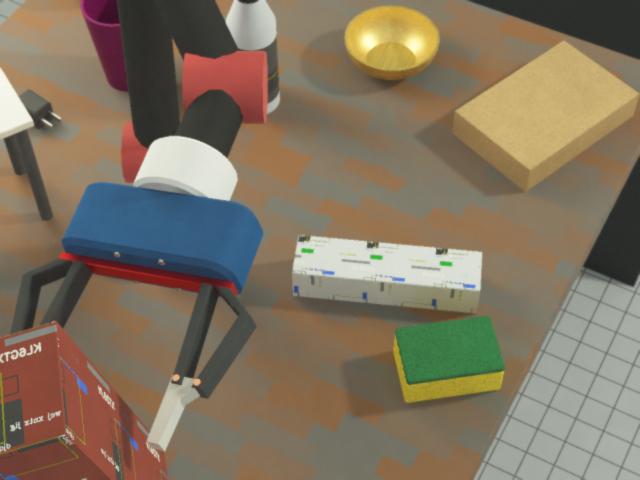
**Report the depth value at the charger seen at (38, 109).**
1.244 meters

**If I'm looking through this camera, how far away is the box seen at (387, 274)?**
1.092 meters

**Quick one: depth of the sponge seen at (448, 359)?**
1.035 meters

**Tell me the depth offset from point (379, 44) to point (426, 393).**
-0.292 meters

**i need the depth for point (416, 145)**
1.243 meters

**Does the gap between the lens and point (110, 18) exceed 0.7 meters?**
Yes

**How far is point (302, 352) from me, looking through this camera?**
1.086 meters

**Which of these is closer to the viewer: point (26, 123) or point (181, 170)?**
Point (181, 170)

